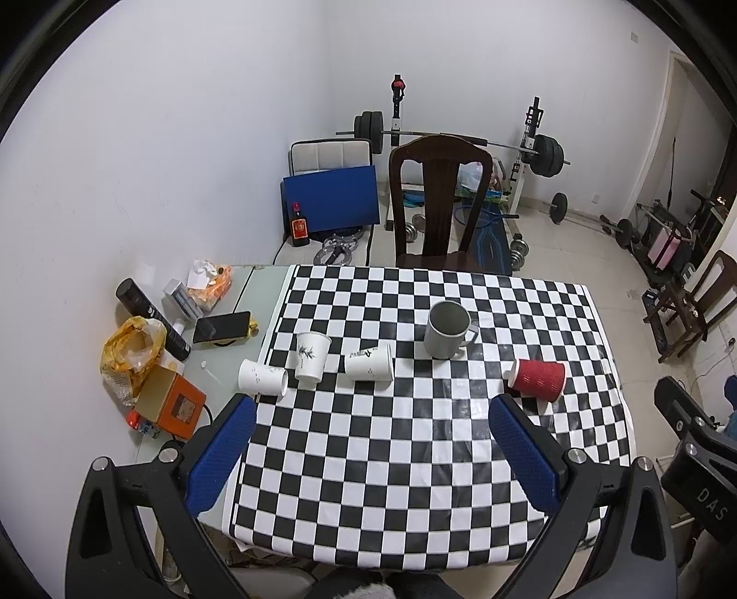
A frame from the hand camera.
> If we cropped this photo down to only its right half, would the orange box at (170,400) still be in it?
no
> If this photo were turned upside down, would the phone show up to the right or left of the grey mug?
right
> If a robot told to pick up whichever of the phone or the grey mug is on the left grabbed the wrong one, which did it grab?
the grey mug
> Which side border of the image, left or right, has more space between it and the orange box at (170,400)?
right
